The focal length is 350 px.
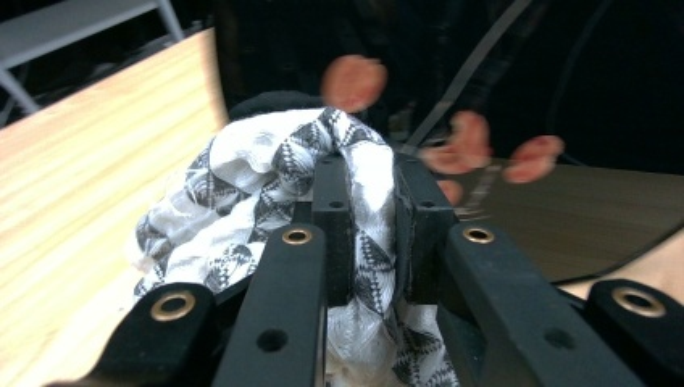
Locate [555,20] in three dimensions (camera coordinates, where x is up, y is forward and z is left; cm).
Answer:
(4.8, 9.5, -5.9)

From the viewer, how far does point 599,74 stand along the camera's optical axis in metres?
0.10

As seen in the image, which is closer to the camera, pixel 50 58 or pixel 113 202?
pixel 113 202

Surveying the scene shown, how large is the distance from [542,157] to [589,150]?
1.5cm

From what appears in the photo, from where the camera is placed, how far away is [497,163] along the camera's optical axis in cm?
12.0

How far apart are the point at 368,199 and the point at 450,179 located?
45 millimetres

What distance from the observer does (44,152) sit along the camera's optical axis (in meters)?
0.29

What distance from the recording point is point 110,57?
1.83 metres

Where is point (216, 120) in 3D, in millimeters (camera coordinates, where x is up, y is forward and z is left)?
(62, 294, 105)

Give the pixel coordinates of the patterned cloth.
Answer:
(242, 200)

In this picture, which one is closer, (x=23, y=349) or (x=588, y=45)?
(x=588, y=45)

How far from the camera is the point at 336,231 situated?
75 millimetres

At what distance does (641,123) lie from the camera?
0.11m

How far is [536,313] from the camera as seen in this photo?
52 millimetres

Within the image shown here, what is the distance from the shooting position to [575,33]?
9.7 centimetres

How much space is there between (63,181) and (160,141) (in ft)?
0.24

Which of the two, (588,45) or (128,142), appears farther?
(128,142)
